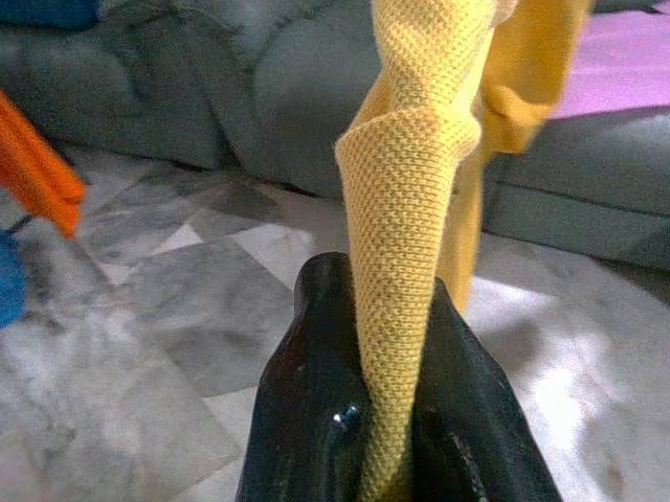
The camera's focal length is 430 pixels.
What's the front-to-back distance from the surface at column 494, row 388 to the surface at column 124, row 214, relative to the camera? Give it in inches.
42.6 in.
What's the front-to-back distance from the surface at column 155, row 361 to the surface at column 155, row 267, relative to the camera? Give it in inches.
6.1 in.
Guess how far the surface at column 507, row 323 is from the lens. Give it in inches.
34.5 in.
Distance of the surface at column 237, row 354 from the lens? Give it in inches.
34.0 in.
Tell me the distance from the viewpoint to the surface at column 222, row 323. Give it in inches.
35.9 in.
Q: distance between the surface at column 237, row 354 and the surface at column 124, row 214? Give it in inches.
21.8 in.
